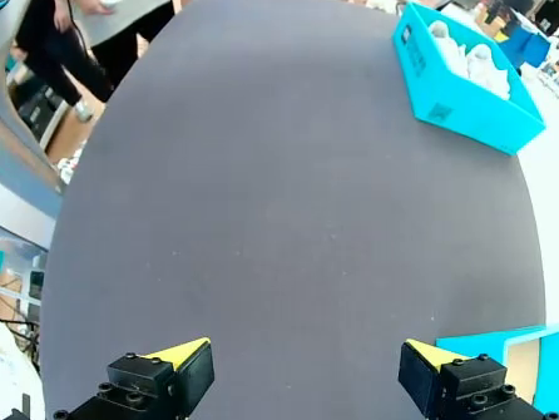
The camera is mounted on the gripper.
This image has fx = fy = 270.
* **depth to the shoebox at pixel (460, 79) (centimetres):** 33.7
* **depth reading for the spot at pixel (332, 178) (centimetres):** 39.1
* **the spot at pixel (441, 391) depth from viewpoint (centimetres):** 5.9
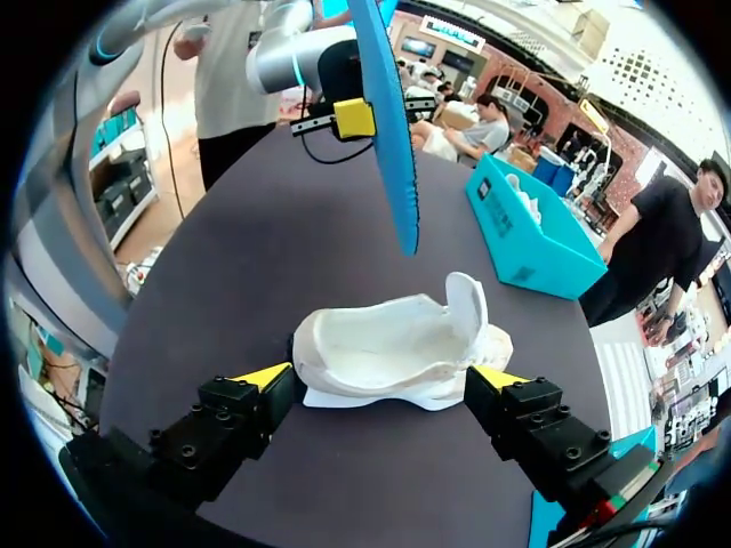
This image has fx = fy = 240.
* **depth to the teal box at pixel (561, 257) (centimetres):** 38.0
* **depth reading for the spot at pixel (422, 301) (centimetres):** 22.7
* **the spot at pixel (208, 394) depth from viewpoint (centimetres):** 6.1
